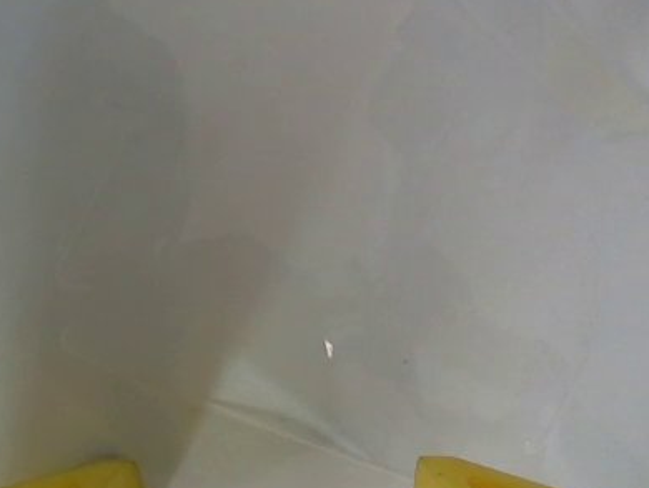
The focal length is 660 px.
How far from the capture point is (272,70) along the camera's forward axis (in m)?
0.086

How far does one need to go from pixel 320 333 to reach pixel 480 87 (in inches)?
1.74

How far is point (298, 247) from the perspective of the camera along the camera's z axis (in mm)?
93

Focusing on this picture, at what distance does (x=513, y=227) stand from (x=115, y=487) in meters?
0.073

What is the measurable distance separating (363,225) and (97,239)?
38 millimetres

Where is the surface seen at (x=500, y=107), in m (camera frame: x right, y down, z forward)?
(0.027, -0.021, 0.103)

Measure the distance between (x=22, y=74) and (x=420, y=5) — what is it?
0.054 meters

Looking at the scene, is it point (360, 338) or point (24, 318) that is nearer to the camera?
point (24, 318)

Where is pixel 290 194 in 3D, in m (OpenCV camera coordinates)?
(-0.005, -0.007, 0.091)

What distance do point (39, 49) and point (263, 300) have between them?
0.144 feet

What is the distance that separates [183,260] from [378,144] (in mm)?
33

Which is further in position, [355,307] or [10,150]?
[355,307]

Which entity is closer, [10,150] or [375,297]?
[10,150]

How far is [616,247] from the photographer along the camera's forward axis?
0.122 m

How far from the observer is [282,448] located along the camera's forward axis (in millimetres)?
100

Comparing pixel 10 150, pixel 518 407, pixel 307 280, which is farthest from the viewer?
pixel 518 407

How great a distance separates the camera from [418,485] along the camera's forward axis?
90 millimetres

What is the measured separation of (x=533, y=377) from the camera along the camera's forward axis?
0.121 metres

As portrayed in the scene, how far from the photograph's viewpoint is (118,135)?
0.258 feet

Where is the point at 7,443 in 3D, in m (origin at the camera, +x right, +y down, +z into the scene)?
(-0.041, 0.026, 0.081)

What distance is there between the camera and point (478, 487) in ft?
0.265

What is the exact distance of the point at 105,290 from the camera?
0.082m

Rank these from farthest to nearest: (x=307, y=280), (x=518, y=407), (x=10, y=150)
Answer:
(x=518, y=407) > (x=307, y=280) > (x=10, y=150)
